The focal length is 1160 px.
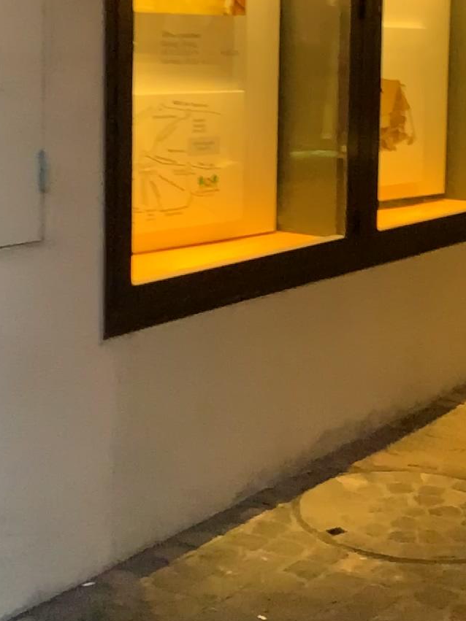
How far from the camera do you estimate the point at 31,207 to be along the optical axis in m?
2.53

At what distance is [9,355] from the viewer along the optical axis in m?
2.54

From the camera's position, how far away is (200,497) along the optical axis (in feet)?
10.5

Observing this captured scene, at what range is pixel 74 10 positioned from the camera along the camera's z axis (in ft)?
8.30

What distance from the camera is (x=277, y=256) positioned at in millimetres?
3363

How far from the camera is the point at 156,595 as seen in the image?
2741mm

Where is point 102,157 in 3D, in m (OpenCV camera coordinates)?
(-0.30, -0.35, 2.68)

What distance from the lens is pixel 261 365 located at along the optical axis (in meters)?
3.36

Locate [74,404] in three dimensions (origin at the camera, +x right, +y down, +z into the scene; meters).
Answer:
(-0.36, 0.21, 2.74)

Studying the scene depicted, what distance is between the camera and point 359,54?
3.48 meters

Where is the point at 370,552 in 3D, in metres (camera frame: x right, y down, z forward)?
(0.34, 0.59, 2.97)

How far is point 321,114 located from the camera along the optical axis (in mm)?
3521
